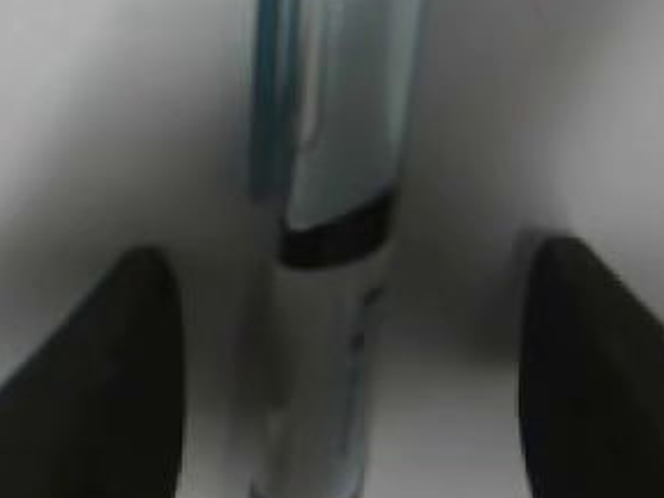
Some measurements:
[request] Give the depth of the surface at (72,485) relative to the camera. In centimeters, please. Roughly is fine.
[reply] 8 cm
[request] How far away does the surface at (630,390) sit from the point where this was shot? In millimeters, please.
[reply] 90 mm
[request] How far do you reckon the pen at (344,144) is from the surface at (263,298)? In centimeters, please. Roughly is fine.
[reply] 3 cm
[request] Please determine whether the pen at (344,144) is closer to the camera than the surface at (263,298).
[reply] yes
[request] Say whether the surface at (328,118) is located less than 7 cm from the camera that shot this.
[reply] no
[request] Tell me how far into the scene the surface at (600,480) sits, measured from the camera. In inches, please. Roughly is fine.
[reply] 4 in
